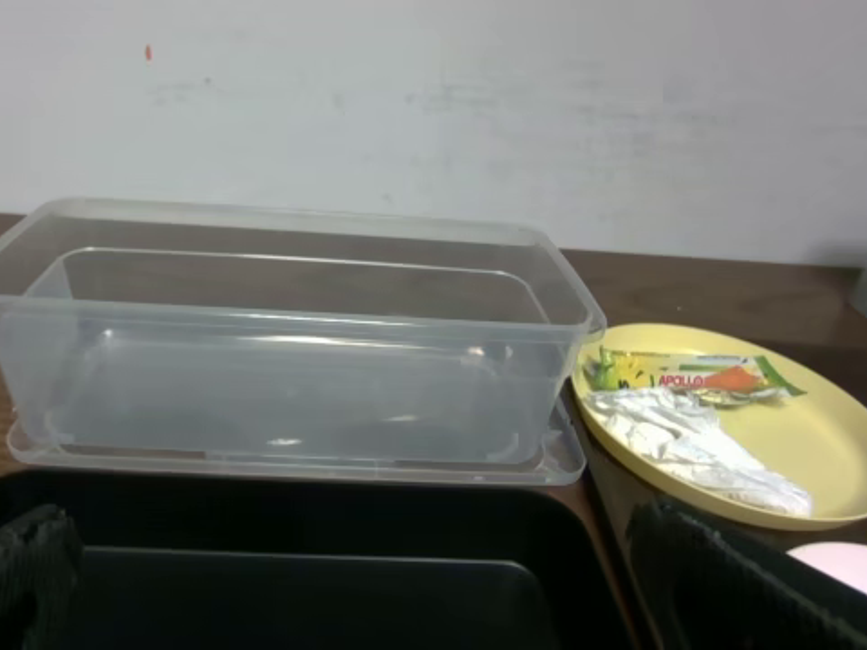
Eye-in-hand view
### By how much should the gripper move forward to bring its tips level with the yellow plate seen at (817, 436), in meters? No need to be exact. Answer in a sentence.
In the gripper's forward direction, the gap from the tips to the yellow plate seen at (817, 436) measures 0.23 m.

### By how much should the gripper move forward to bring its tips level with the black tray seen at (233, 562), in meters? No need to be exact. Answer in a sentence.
In the gripper's forward direction, the gap from the tips to the black tray seen at (233, 562) measures 0.12 m.

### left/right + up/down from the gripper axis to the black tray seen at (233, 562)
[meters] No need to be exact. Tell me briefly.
The gripper should go 0.05 m left and 0.15 m down.

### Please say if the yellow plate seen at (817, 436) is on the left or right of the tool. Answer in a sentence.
To line up with the yellow plate seen at (817, 436), the gripper must shift right.

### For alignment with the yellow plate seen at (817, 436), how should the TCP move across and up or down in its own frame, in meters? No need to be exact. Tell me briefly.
Shift 0.29 m right and 0.15 m down.

